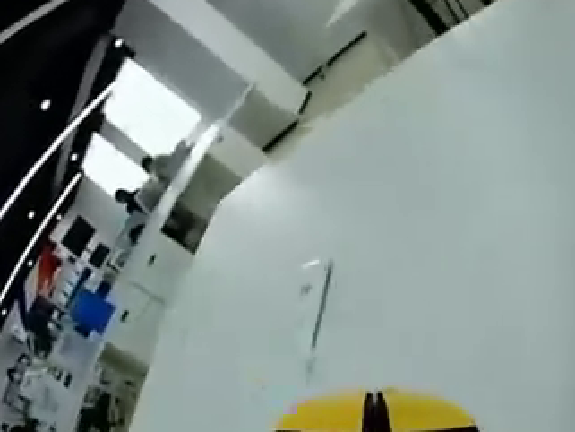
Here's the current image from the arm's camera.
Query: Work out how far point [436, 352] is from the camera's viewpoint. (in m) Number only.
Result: 0.26
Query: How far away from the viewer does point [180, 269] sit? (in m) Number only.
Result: 2.31
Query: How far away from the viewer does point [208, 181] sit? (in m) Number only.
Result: 3.08
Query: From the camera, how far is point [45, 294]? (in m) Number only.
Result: 4.79
